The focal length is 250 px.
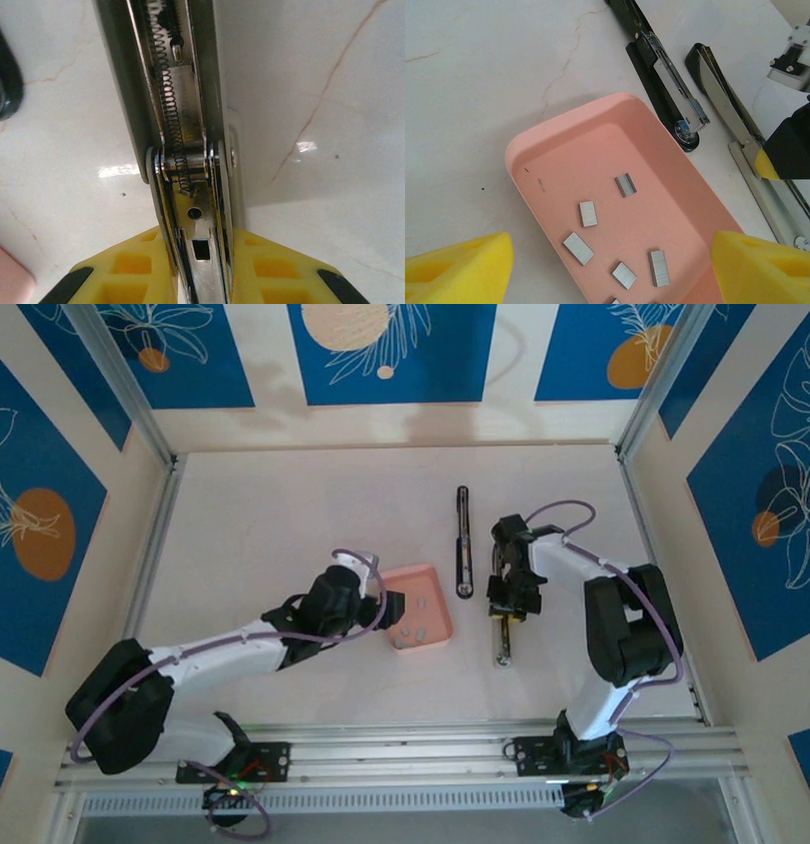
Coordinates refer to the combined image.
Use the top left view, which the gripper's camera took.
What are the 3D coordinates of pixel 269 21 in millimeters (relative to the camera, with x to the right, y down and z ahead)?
(19, -37, 69)

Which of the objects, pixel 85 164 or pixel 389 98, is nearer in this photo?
pixel 389 98

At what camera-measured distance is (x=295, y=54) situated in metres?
0.073

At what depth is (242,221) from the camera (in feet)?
0.349

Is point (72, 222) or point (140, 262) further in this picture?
point (72, 222)

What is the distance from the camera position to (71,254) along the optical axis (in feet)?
0.429

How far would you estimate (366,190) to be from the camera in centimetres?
9.4

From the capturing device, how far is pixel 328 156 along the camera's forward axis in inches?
3.49

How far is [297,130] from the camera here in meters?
0.085

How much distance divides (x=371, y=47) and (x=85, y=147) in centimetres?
10.1

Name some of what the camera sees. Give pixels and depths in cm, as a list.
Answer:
- thin coil spring (171, 95): 6.2 cm

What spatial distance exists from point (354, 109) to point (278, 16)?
0.038 m

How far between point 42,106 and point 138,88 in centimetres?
4.9

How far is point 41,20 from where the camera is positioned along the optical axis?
0.074 metres

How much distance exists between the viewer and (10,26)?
7.6 cm

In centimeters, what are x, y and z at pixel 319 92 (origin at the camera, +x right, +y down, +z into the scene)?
(3.7, -1.9, 7.8)

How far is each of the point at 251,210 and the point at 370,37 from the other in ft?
0.236

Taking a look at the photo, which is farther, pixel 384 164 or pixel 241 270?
pixel 384 164
